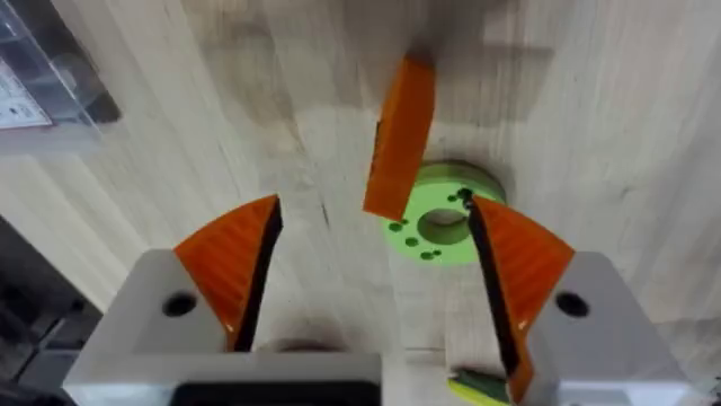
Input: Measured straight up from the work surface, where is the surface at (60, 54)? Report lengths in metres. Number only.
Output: 0.018
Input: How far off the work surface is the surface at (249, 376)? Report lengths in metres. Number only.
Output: 0.195
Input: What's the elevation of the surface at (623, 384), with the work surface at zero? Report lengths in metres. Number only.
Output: 0.187
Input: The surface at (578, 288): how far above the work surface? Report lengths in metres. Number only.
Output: 0.163
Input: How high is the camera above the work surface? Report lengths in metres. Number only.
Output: 0.225
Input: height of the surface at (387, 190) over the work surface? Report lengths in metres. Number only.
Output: 0.083
